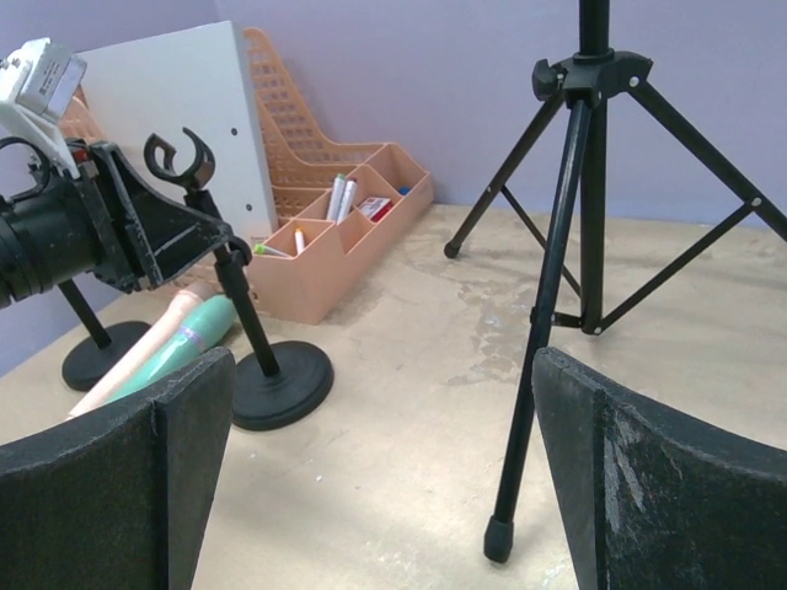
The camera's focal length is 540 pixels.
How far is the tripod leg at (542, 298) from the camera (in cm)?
34.9
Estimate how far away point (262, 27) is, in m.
0.828
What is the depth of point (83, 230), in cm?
33.0
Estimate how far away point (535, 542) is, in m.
0.351
